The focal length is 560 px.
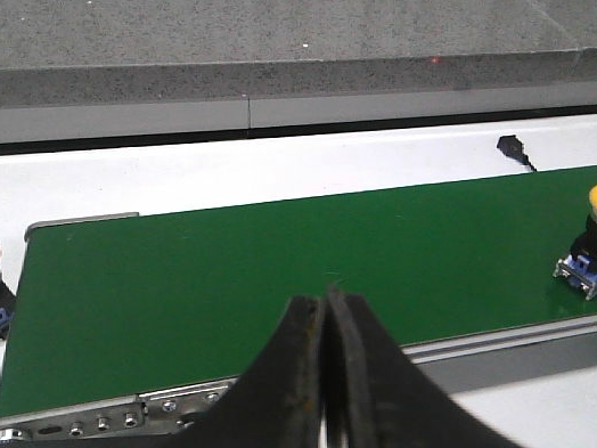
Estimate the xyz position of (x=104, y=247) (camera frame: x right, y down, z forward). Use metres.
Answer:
(-0.137, 0.017, 0.405)

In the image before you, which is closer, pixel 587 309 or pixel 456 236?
pixel 587 309

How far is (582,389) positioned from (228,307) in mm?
267

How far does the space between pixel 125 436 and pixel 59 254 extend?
0.463 ft

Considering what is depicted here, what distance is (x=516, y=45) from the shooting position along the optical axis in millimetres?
606

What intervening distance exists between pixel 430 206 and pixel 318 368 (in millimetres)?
369

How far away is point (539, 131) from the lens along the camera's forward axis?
2.140 ft

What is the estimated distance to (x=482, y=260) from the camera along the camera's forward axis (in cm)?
40.6

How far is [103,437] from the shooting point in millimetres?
319

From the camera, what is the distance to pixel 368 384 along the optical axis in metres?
0.080

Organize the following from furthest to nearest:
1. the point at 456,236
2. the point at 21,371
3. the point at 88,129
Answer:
the point at 88,129
the point at 456,236
the point at 21,371

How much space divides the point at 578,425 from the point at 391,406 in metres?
0.386

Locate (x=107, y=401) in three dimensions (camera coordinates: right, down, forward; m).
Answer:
(-0.105, 0.098, 0.320)

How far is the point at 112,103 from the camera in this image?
56.6 centimetres

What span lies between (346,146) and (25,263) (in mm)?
347

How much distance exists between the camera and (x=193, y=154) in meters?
0.597

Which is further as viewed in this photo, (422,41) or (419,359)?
(422,41)

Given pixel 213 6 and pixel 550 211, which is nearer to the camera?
pixel 550 211

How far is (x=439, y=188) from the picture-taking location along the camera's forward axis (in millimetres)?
463

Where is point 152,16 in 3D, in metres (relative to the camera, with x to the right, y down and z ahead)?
(-0.161, -0.229, 0.619)

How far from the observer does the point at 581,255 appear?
1.217 ft

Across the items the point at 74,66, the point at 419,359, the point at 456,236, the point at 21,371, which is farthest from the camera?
the point at 74,66

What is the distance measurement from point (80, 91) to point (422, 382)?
1.783ft
